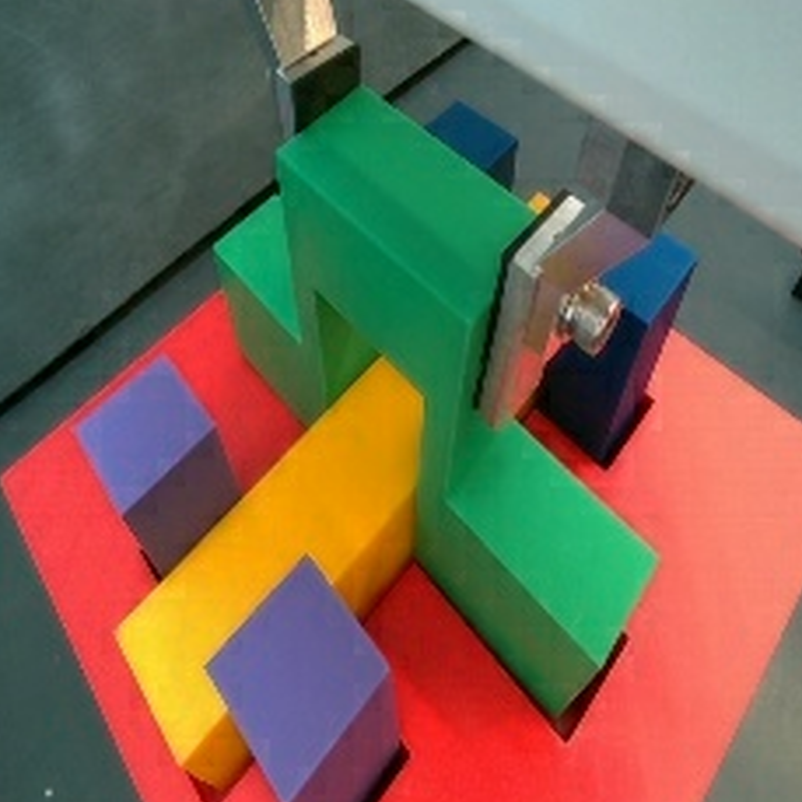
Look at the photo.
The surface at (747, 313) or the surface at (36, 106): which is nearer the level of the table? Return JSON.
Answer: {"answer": "surface at (747, 313)"}
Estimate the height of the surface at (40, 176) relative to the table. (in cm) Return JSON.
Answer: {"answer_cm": 5.7}
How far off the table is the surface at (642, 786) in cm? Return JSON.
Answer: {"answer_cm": 5.3}
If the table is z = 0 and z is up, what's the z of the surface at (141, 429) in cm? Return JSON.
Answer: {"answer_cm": 10.8}
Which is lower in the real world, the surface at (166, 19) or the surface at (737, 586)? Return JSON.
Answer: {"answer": "surface at (737, 586)"}
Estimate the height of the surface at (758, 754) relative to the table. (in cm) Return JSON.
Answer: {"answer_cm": 0.0}
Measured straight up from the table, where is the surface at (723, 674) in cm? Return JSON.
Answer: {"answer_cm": 5.3}
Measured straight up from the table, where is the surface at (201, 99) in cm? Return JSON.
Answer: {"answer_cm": 4.9}
